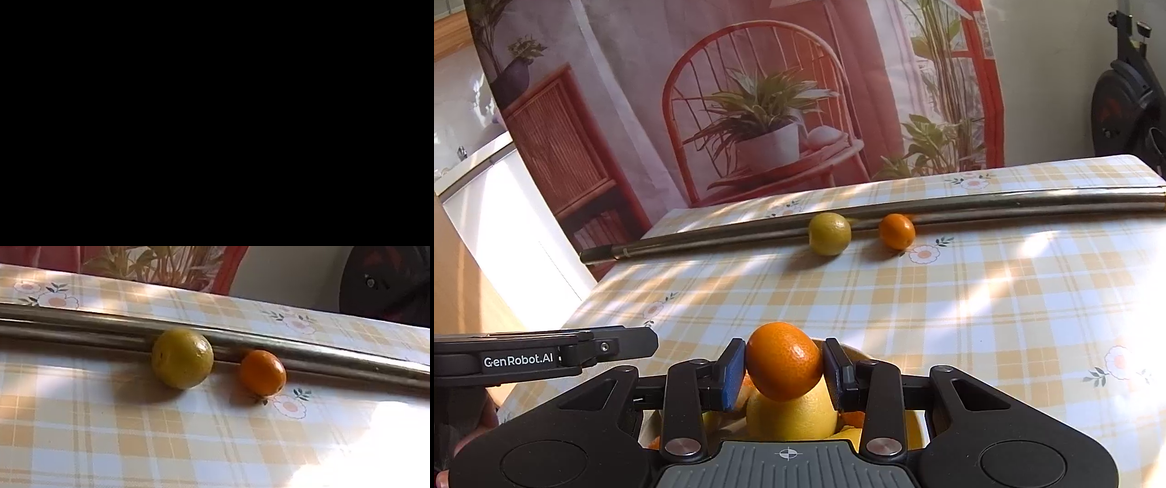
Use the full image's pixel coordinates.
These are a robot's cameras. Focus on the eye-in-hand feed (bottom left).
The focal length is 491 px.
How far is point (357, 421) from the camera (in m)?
0.413
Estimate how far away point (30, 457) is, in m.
0.299
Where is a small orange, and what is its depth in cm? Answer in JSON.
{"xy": [261, 373], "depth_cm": 39.0}
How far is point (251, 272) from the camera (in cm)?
155.0
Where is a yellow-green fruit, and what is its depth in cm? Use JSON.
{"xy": [183, 358], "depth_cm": 36.2}
